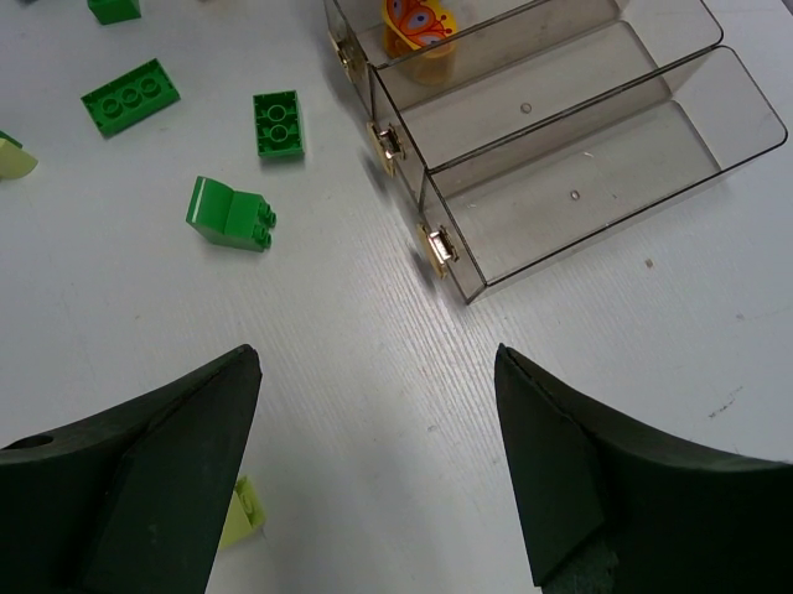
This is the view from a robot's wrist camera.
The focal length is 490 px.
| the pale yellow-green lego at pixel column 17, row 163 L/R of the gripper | Left. |
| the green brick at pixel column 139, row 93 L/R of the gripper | Left. |
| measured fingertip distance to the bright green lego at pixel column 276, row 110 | 26.9 cm. |
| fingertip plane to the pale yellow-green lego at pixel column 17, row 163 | 21.5 cm. |
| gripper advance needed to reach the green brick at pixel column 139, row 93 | 27.2 cm. |
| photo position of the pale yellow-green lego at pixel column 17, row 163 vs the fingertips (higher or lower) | Higher. |
